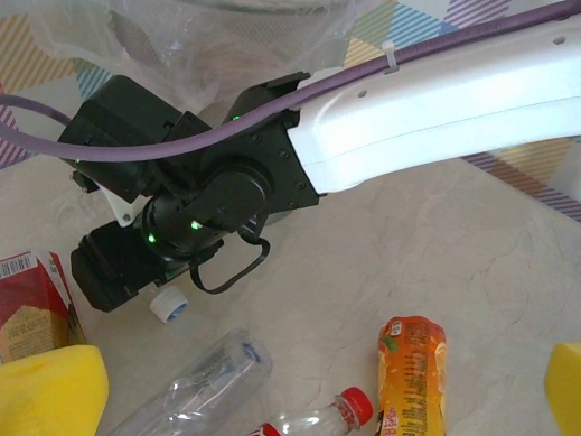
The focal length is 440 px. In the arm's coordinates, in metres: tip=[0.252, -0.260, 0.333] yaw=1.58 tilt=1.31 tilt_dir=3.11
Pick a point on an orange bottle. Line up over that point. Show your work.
Orange bottle: pixel (413, 391)
Going straight down, the gripper lands: below the picture
Gap right in the picture ≈ 0.115 m
Gap up in the picture ≈ 0.120 m
Picture right, in the arm's axes = (cos(yaw), sin(yaw)) = (cos(1.58), sin(1.58)) = (-0.009, 1.000)
Picture up, in the arm's axes = (-sin(yaw), cos(yaw)) = (-1.000, -0.009)
Move = gap right * picture right + gap up * picture up = 0.115 * (-0.009, 1.000) + 0.120 * (-1.000, -0.009) = (-0.121, 0.114) m
Goal = tip + move = (0.252, -0.260) + (-0.121, 0.114) = (0.131, -0.146) m
Distance to move = sqrt((-0.121)^2 + 0.114^2) = 0.166 m
Already lined up (within 0.02 m)? 0.166 >= 0.02, so no
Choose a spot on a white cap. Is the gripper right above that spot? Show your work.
White cap: pixel (168, 306)
Going straight down, the gripper lands: below the picture
Gap right in the picture ≈ -0.103 m
Gap up in the picture ≈ 0.201 m
Picture right, in the arm's axes = (cos(yaw), sin(yaw)) = (cos(1.58), sin(1.58)) = (-0.009, 1.000)
Picture up, in the arm's axes = (-sin(yaw), cos(yaw)) = (-1.000, -0.009)
Move = gap right * picture right + gap up * picture up = -0.103 * (-0.009, 1.000) + 0.201 * (-1.000, -0.009) = (-0.200, -0.105) m
Goal = tip + move = (0.252, -0.260) + (-0.200, -0.105) = (0.052, -0.365) m
Distance to move = sqrt((-0.200)^2 + (-0.105)^2) = 0.226 m
Lined up (within 0.02 m)? 0.226 >= 0.02, so no
